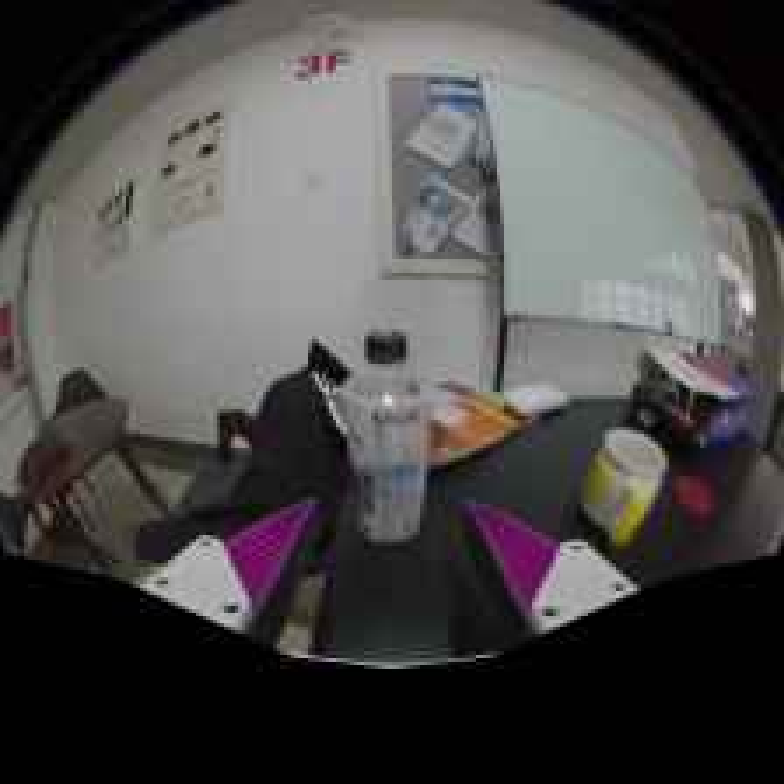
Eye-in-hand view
Quick check: width of the bottle at [386, 411]? Measure in centimeters.
Answer: 5.7 centimetres.
How far away from the viewer does the bottle at [386, 411] sit? Measure in centimeters.
Answer: 20.5 centimetres.
